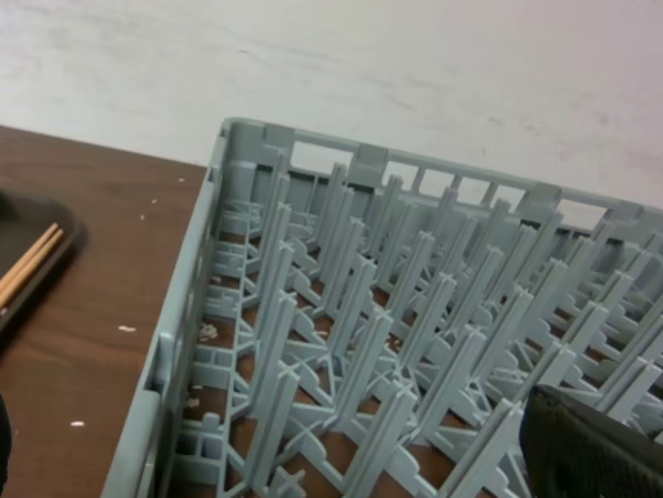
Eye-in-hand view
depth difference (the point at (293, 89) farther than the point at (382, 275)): 10.0 cm
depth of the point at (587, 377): 43.2 cm
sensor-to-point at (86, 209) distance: 43.8 cm
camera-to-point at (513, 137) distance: 60.8 cm
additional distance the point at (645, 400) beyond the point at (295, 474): 11.1 cm
